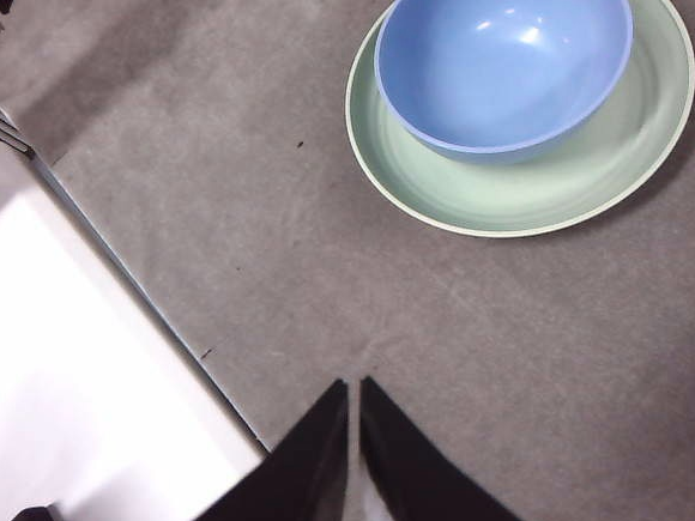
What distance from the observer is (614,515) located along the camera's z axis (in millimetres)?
263

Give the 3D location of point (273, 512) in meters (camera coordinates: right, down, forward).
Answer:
(-0.010, 0.033, 0.072)

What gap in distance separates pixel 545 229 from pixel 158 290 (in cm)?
25.6

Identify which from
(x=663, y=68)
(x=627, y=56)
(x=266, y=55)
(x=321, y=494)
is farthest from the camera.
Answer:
(x=266, y=55)

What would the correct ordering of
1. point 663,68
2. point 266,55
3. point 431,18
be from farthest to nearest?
point 266,55 > point 431,18 > point 663,68

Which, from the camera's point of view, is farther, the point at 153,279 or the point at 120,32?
the point at 120,32

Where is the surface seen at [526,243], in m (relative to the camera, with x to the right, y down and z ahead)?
(0.105, -0.010, 0.317)

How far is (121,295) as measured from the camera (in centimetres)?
38.3

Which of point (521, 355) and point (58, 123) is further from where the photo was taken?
point (58, 123)

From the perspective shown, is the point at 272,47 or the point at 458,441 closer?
the point at 458,441

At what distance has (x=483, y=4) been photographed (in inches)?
13.62

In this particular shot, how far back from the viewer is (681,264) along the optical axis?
28.8 cm

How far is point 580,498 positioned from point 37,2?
596 millimetres

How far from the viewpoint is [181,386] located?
1.142 ft

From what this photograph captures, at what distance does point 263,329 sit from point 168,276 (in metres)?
0.09

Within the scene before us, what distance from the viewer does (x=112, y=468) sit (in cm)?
34.4

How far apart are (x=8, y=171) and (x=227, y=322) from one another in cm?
25.0

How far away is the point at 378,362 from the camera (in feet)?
1.05

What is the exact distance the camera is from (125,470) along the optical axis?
341 mm

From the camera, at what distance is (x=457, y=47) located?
0.35m

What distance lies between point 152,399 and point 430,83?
27.3 cm

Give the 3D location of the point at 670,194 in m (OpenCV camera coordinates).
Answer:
(0.179, -0.037, 0.301)

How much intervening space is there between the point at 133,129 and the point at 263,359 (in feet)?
0.72
